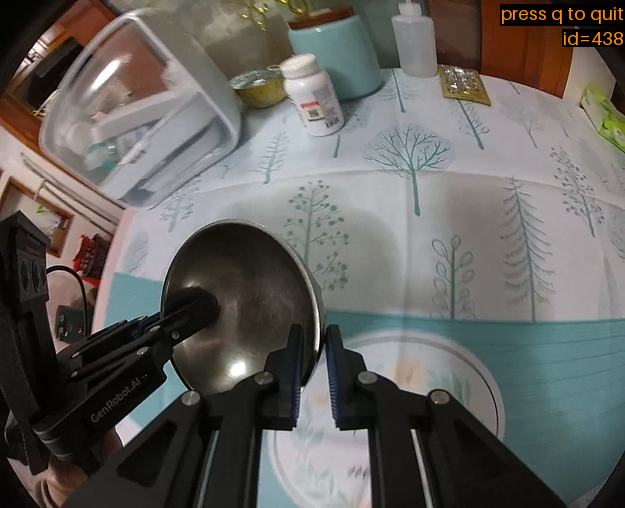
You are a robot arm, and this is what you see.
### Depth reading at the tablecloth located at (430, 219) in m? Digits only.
0.189

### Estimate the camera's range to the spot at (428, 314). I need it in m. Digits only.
0.168

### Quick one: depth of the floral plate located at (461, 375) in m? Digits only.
0.144

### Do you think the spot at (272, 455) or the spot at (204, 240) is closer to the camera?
spot at (204, 240)

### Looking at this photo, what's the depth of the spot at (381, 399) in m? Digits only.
0.065

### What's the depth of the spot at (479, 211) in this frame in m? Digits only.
0.174

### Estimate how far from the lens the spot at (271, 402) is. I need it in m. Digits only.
0.069

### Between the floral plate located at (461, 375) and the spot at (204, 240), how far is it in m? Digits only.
0.208

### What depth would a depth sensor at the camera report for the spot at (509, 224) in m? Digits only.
0.160

